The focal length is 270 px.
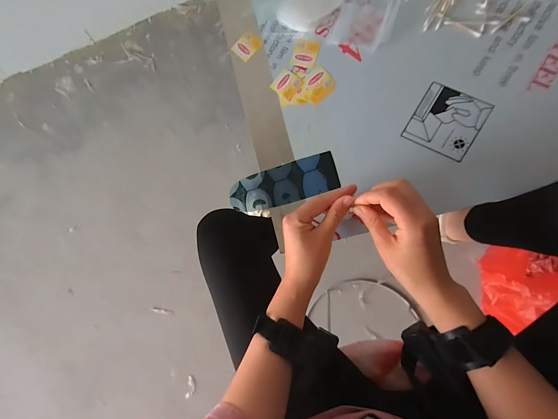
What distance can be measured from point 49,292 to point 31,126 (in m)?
0.648

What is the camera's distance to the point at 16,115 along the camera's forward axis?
42.64 inches

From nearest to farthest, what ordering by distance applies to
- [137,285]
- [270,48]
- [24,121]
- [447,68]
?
[447,68] < [270,48] < [137,285] < [24,121]

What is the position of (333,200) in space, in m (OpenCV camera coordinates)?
(0.066, -0.011, 0.328)

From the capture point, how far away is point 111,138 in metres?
0.998

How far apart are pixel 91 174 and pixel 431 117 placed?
3.688 feet

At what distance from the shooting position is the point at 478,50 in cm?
39.3

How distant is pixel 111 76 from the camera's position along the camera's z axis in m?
1.019

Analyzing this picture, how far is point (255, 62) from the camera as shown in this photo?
452 millimetres

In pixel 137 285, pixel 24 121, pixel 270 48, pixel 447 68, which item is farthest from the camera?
pixel 24 121

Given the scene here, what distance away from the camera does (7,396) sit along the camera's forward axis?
100.6 cm

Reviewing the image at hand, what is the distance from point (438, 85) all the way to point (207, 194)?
2.600ft

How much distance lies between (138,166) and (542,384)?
3.600ft

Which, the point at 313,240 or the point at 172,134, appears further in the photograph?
the point at 172,134

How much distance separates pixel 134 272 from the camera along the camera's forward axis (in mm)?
975

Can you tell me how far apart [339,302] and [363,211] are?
595mm

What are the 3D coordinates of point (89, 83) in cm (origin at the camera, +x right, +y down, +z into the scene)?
(-71.8, -47.6, 103.2)

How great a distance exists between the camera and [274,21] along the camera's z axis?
0.451m

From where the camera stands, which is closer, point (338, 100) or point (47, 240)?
point (338, 100)

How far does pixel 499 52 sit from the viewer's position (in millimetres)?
387

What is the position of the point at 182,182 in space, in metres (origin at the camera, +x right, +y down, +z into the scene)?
(-0.357, -0.099, 1.002)

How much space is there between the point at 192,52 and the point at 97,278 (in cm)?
90.5
